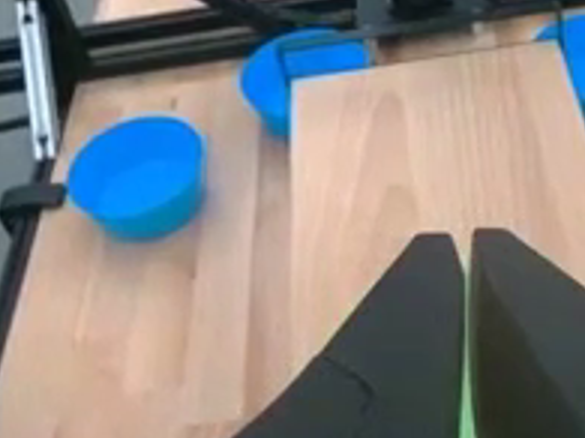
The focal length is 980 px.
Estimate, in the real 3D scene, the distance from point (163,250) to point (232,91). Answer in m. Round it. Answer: 0.20 meters.
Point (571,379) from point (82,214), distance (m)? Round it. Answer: 0.83 meters.
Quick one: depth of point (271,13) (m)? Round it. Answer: 0.95 meters.
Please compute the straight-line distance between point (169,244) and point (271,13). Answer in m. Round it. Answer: 0.27 meters.
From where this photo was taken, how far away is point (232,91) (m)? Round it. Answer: 0.95 meters.
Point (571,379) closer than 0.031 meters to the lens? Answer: Nope.
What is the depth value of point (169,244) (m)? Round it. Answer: 0.83 meters.
